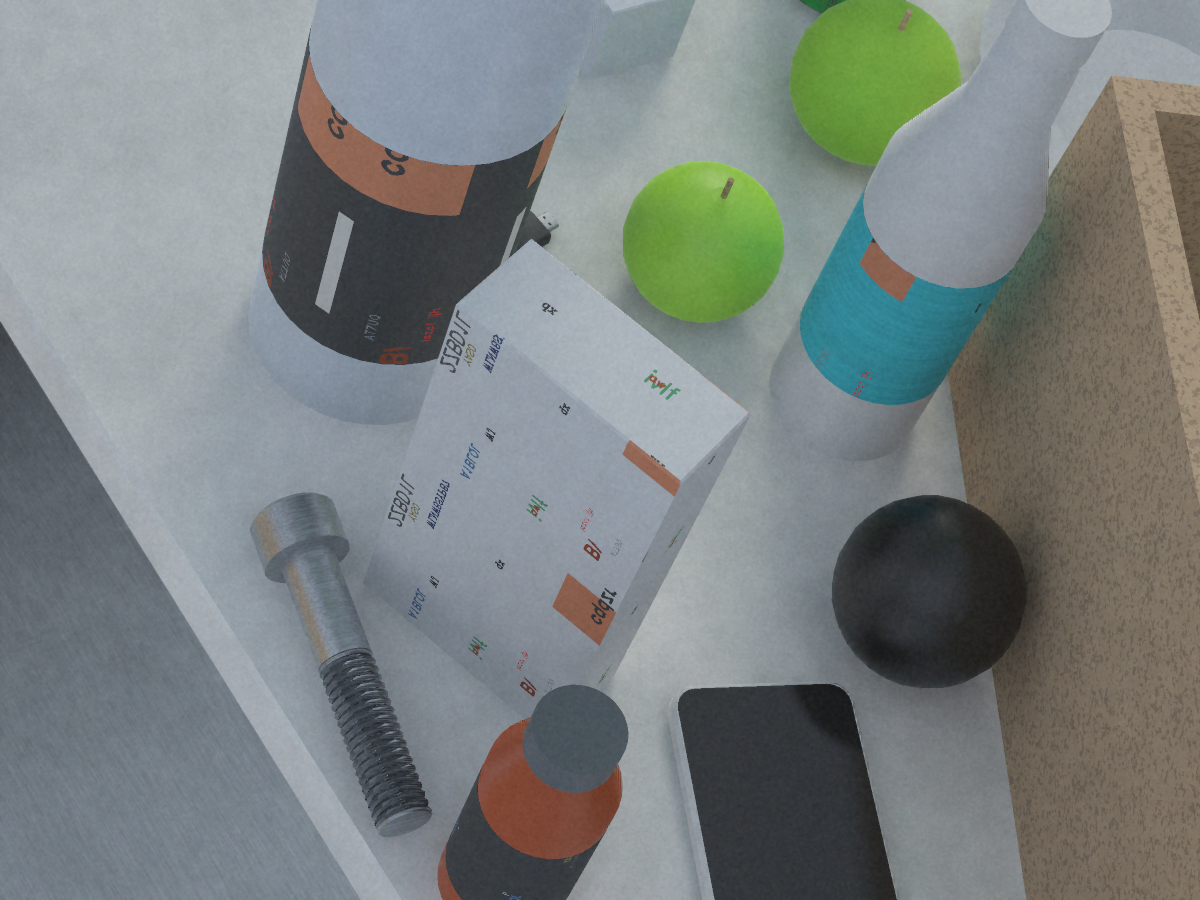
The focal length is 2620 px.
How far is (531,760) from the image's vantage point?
790 millimetres

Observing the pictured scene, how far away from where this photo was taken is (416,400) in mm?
962

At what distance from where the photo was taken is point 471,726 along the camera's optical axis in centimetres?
91.1

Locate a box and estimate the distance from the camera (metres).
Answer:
(547, 482), 0.818 metres

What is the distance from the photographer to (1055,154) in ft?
3.641

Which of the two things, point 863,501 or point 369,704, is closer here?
point 369,704

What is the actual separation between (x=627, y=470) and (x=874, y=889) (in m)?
0.207

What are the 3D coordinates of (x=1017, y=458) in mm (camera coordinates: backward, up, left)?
(-969, -3, -154)

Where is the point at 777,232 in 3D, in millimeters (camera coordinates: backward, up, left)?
(-1002, 83, -68)

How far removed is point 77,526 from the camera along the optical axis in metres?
1.785

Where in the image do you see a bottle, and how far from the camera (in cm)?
(539, 802), 79.8 cm

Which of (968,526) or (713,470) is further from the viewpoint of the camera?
(968,526)

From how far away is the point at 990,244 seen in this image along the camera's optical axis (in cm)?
90.0

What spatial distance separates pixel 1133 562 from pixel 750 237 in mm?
209

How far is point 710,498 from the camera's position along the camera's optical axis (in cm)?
98.7

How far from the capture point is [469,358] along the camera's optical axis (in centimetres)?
80.4

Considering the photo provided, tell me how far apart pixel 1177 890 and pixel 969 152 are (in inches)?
9.91

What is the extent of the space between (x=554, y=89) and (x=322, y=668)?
212mm

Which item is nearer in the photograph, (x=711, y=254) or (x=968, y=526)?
(x=968, y=526)
